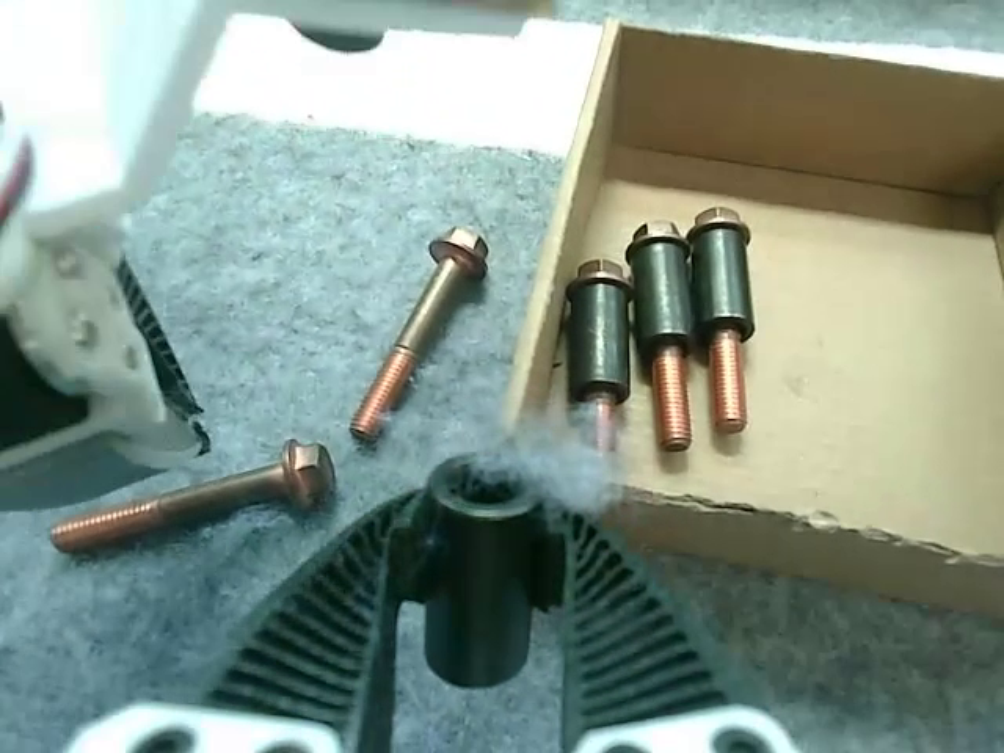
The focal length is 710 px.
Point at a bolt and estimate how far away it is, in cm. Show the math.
Location: (301, 479)
Opposite edges: (70, 518), (332, 468)
Size in pixels = √((332 − 70)² + (518 − 468)²) = 267 px
Physical size ≈ 7.1 cm
Distance = focal length × physical size ÷ size in pixels = 710 × 7.1 ÷ 267 = 18.9 cm
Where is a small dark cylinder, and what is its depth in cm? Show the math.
Location: (479, 607)
Opposite edges: (481, 686), (484, 477)
Size in pixels = √((484 − 481)² + (686 − 477)²) = 209 px
Physical size ≈ 3.7 cm
Distance = focal length × physical size ÷ size in pixels = 710 × 3.7 ÷ 209 = 12.6 cm
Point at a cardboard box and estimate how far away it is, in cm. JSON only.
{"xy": [858, 168], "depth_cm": 25.3}
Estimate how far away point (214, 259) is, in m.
0.24
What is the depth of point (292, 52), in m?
0.29
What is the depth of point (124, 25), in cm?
8.6
